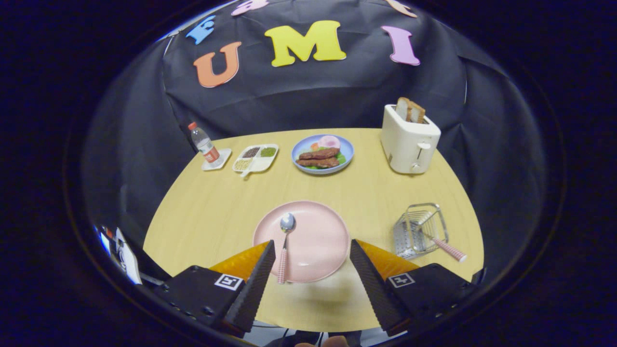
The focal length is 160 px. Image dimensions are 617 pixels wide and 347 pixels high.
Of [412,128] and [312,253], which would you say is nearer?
[312,253]

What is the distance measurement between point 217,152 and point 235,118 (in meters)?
0.318

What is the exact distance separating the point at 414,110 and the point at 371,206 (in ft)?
1.127

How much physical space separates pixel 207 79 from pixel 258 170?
71.1cm

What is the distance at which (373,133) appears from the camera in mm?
605

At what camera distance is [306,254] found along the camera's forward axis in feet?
0.891

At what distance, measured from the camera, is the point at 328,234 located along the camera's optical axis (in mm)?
302

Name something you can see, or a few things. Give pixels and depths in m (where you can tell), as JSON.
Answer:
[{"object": "spoon", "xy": [286, 243], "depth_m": 0.289}, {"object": "fork", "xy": [443, 245]}, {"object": "divided white tray", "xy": [255, 158], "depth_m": 0.523}, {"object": "wire cutlery holder", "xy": [420, 230]}, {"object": "water bottle", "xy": [204, 146]}, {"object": "pink plate", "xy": [318, 241], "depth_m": 0.294}]

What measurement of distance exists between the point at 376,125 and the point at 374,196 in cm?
50.8

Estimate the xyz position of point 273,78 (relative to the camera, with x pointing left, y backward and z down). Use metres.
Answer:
(0.185, -0.564, -0.518)

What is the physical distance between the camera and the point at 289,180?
45.1cm

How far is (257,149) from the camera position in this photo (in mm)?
571

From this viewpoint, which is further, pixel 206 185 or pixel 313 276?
pixel 206 185

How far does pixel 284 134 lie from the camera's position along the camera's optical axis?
673 millimetres

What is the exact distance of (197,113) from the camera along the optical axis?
67.0 cm

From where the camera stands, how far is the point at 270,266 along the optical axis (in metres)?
0.110

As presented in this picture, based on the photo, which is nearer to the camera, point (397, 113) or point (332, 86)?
point (397, 113)

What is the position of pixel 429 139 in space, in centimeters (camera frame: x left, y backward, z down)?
(-29.2, -29.5, -10.5)
